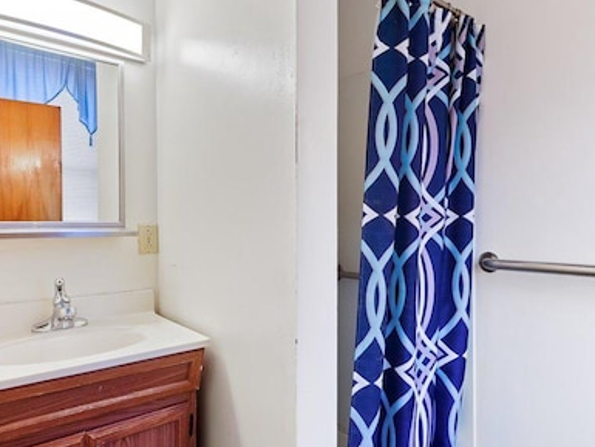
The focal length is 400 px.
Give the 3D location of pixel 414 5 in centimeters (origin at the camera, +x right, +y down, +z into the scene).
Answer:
(37, -68, 125)

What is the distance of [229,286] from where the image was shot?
113 cm

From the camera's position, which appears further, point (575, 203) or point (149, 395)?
point (575, 203)

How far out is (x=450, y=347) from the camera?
1445mm

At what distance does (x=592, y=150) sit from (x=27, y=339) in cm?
181

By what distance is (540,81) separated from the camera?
1358 mm

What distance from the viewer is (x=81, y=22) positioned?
1.32 metres

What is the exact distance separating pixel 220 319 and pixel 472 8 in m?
1.45

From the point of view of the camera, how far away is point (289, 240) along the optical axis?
36.3 inches

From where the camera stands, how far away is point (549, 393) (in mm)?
1348

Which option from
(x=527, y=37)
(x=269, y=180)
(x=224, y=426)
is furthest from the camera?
(x=527, y=37)

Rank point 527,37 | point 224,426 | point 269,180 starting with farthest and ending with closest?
point 527,37 → point 224,426 → point 269,180

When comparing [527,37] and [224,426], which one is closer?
[224,426]

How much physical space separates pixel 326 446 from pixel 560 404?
0.89m

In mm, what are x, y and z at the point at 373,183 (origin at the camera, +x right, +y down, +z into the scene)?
(222, -117, 1171)

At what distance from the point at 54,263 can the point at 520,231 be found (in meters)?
1.59

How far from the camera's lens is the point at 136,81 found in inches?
57.5

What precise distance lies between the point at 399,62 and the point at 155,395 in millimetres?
1170

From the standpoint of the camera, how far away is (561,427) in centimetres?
132

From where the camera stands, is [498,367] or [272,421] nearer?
[272,421]

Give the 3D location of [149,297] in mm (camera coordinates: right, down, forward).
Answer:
(-553, 278, 1498)

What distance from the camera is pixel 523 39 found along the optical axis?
1391mm

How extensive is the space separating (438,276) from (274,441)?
0.77 meters
